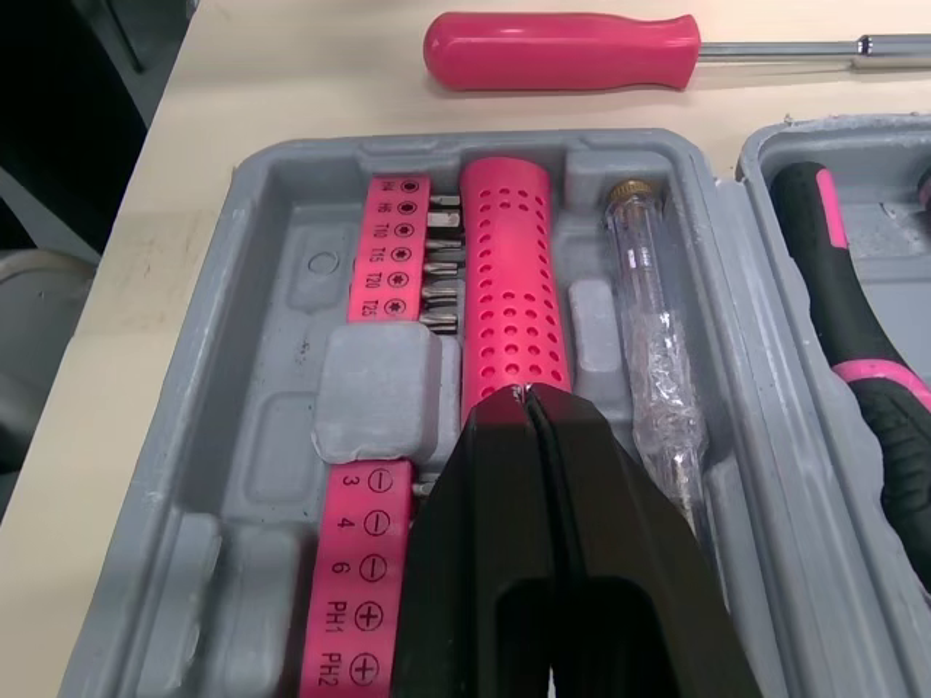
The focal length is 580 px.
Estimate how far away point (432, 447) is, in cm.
11.0
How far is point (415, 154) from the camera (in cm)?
15.1
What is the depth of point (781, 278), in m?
0.123
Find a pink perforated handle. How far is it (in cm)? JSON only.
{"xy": [509, 277], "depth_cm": 12.4}
